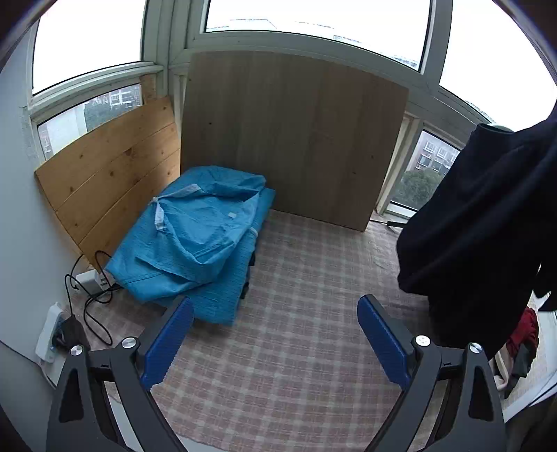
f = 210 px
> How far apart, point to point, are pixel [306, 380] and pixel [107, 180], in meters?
~0.543 m.
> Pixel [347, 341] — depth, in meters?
~0.336 m.
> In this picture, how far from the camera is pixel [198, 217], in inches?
~14.1 in.
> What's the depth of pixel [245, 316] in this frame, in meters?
~0.352 m.
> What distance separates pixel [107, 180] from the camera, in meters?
~0.344 m.
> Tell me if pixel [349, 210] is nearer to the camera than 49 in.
Yes.
